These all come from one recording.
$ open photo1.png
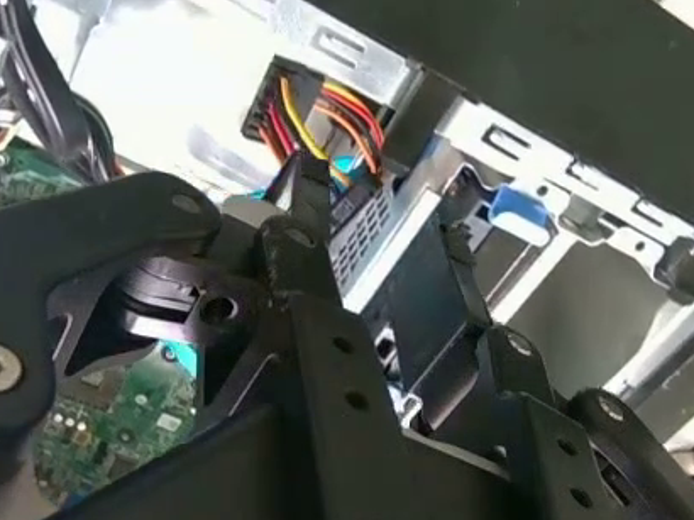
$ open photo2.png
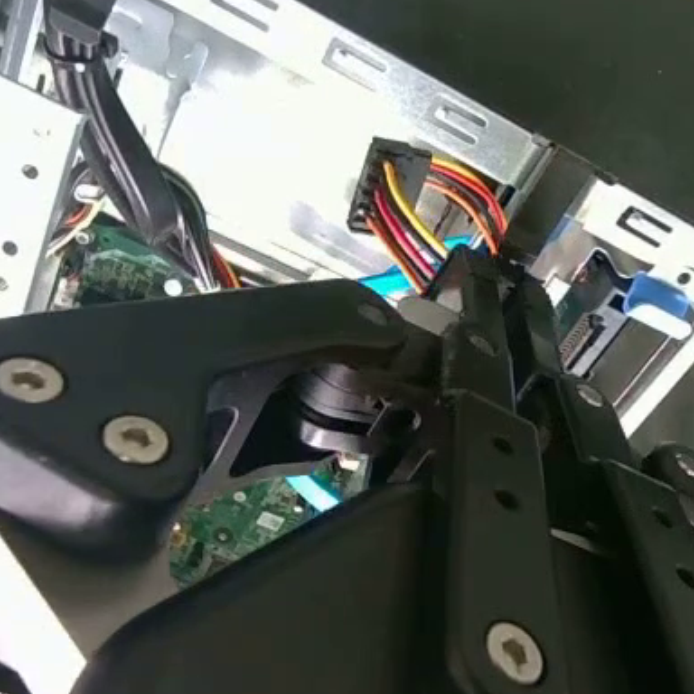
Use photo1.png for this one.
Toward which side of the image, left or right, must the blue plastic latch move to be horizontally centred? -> left
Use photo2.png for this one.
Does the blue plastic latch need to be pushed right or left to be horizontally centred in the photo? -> left
